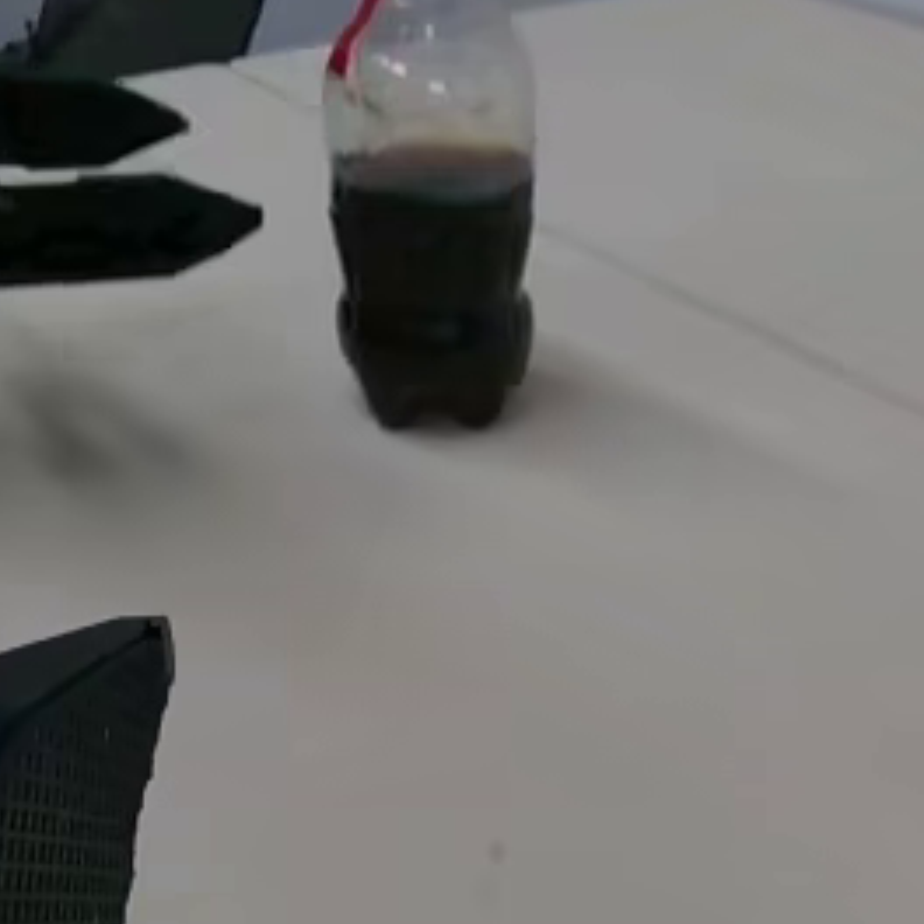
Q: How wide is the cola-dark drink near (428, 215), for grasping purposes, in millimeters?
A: 49
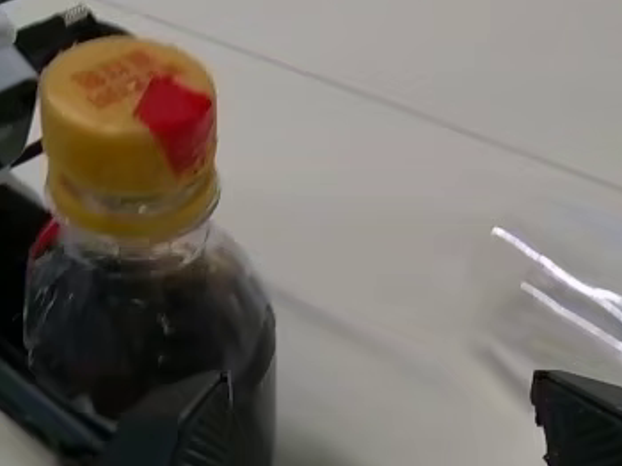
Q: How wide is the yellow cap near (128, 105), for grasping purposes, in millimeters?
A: 29
